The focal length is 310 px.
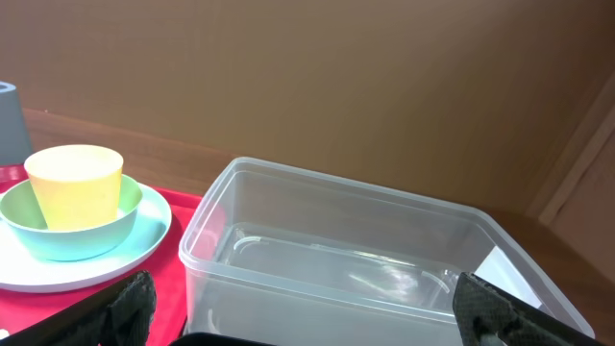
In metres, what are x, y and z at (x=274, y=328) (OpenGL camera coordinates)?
(-0.023, -0.119, -0.236)

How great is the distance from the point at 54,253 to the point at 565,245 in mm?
777

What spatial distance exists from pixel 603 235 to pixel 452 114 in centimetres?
32.9

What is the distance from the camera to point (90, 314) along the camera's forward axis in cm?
6.7

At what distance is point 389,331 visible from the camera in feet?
0.737

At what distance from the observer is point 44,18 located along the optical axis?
0.524 m

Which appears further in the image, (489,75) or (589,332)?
(489,75)

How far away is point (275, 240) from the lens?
39.5cm

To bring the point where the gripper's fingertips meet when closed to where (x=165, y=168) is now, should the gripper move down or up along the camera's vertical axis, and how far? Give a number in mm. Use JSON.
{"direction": "up", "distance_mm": 40}

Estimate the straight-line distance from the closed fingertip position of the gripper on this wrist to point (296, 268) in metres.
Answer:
0.279

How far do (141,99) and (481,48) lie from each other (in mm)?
609

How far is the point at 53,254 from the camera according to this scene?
0.924ft

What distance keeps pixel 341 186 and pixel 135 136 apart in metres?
0.428

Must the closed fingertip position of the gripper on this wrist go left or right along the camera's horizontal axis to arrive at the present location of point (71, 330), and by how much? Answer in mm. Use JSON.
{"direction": "left", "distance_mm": 47}

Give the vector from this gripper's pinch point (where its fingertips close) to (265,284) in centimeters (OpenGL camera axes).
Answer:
(-2.5, -3.9, -11.0)

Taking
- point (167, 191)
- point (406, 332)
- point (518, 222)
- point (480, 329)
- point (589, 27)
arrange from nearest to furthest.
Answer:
point (480, 329)
point (406, 332)
point (167, 191)
point (589, 27)
point (518, 222)

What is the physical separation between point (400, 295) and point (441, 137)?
1.130ft

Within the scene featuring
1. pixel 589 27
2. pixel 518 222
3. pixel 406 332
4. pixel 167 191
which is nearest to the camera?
pixel 406 332

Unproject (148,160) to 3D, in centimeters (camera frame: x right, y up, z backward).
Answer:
(-25.8, 1.8, -51.3)

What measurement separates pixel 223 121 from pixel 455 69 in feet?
1.395

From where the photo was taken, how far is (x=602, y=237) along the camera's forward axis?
0.535 metres

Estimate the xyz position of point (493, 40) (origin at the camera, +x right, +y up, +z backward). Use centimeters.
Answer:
(31.5, 21.8, -51.5)

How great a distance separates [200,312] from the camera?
0.776 feet

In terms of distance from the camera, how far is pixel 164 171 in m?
0.496

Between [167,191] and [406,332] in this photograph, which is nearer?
[406,332]

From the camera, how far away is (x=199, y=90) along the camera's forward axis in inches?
22.35

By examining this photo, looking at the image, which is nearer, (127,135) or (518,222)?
(127,135)
